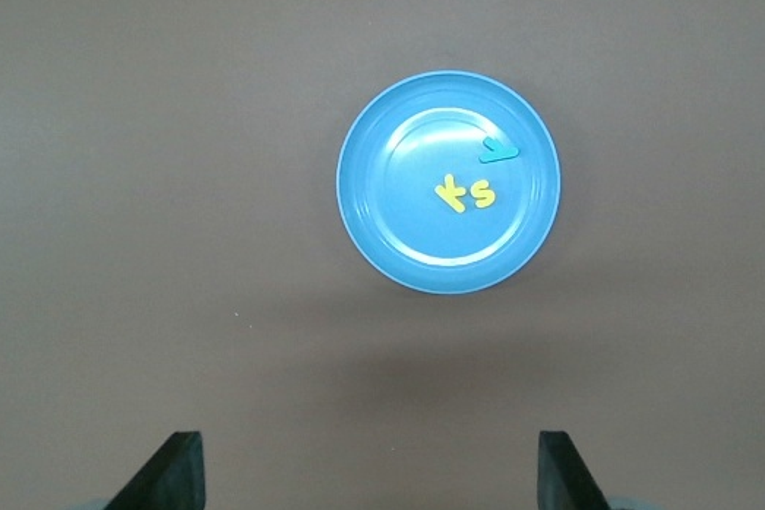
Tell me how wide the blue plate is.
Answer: 20 cm
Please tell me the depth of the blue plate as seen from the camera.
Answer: 52 cm
